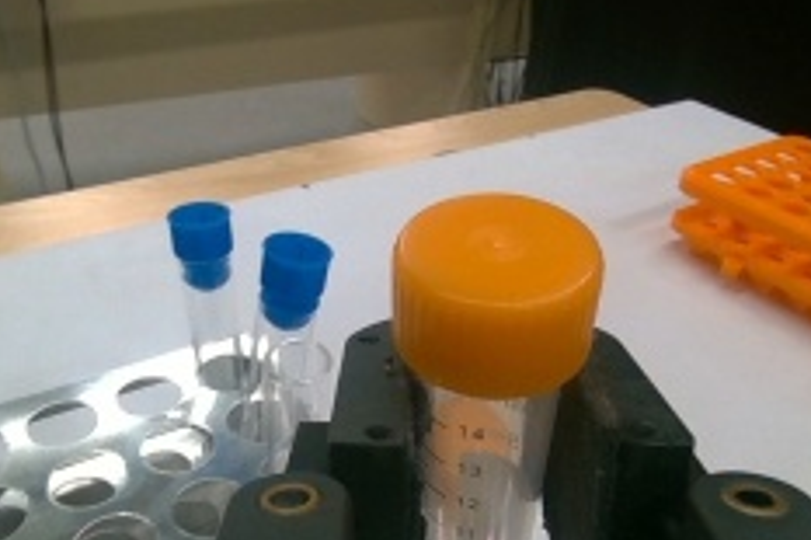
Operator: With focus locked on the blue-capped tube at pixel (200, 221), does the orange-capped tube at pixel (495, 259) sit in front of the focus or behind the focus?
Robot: in front of the focus
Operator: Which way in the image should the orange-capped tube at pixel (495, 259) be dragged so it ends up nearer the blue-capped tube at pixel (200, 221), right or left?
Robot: left
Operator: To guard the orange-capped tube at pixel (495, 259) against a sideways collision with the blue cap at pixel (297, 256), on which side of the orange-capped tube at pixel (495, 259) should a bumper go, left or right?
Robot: left
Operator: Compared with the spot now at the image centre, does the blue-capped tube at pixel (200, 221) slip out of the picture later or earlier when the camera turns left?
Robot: later
